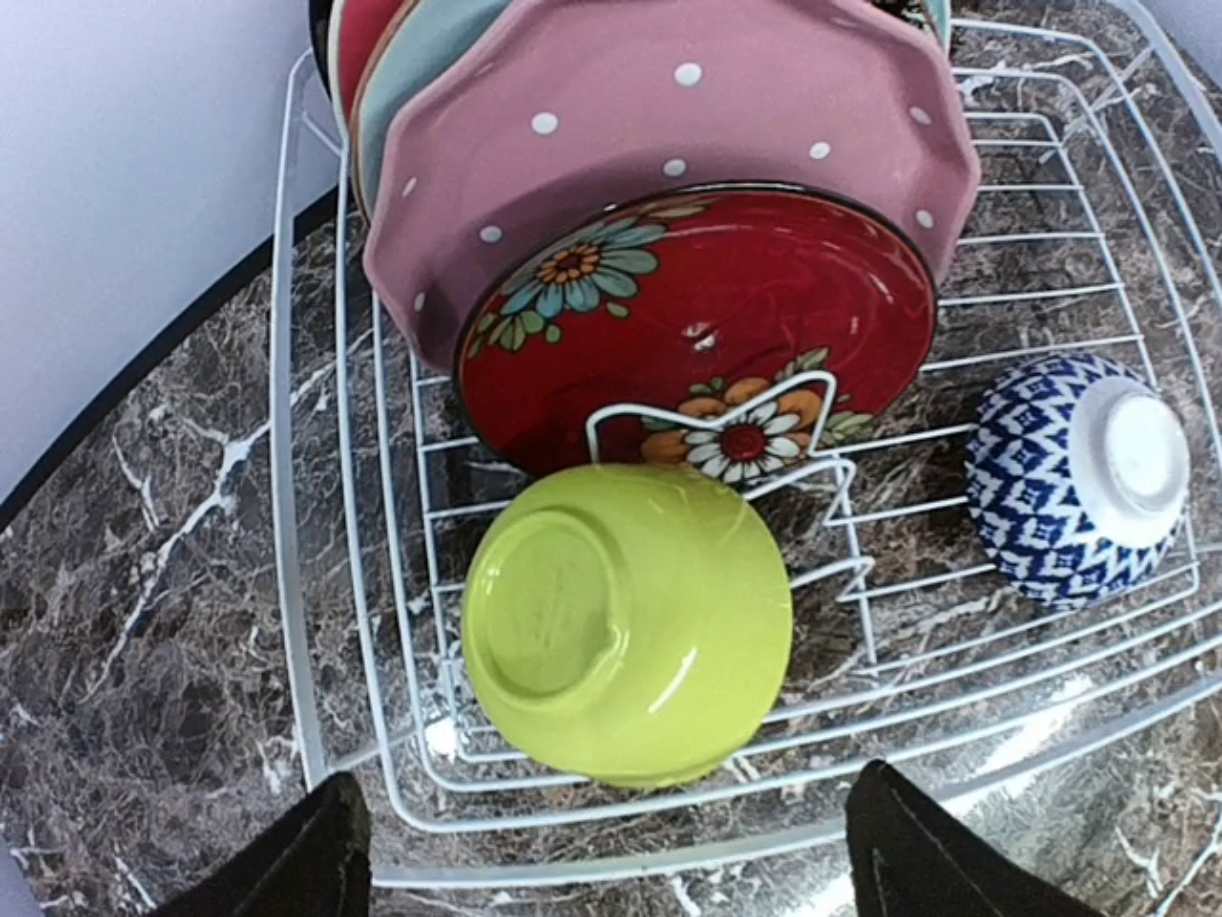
Left/right direction to push the red plate at (690, 297) to the patterned bowl at (1075, 453): right.
direction to move the lime bowl at (631, 602) to reach the patterned bowl at (1075, 453), left or right: right
Seen from the camera, the offset of the pink plate at (587, 106) from the lime bowl at (631, 602) is 0.4 in left, 5.2 in up and 0.4 in back.
The way the lime bowl at (631, 602) must go, vertically in the frame, to land at the patterned bowl at (1075, 453) is up.
